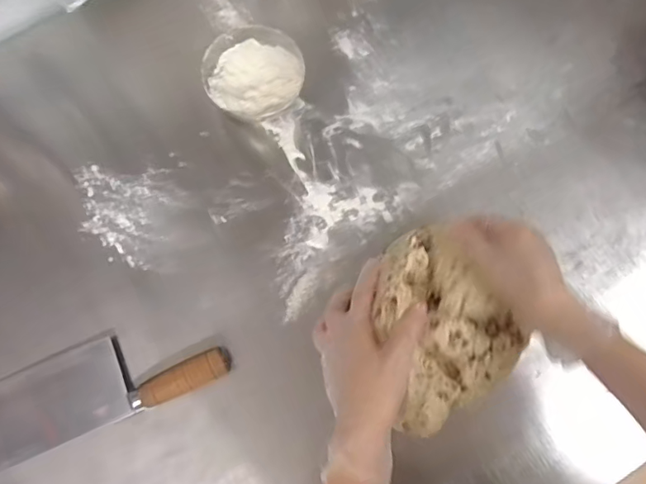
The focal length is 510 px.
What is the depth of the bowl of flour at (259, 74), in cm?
59.2
